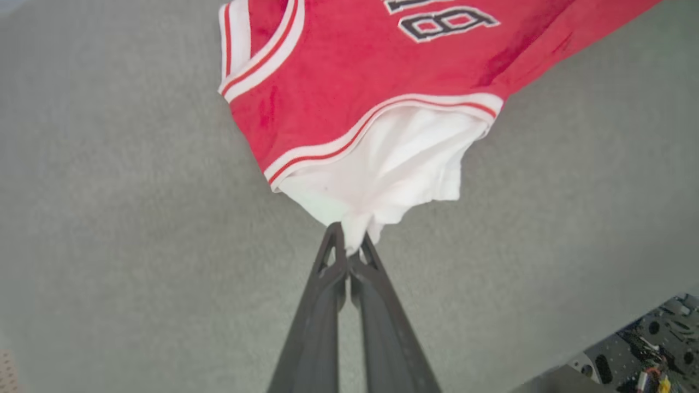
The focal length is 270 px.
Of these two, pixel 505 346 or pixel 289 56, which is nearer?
pixel 289 56

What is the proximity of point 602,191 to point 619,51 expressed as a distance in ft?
0.50

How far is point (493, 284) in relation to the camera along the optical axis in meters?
0.23

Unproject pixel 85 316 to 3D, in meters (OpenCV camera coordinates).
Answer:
(-0.216, 0.105, 0.211)

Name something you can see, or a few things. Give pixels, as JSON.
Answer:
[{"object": "white sleeve", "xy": [382, 164]}]

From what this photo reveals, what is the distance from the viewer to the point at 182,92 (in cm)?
22.9

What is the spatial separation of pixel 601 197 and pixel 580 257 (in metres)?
0.06

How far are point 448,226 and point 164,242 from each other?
0.772 ft

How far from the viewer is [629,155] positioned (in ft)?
0.81

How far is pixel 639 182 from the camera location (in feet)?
0.82

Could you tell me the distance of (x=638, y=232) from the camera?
25.1 centimetres

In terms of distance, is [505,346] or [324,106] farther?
[505,346]

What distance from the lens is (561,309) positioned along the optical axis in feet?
0.79

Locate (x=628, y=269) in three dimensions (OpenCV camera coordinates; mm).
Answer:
(283, 80, 251)

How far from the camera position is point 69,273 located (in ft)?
0.71

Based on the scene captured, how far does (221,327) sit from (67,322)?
13.4cm

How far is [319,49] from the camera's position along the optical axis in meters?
0.19
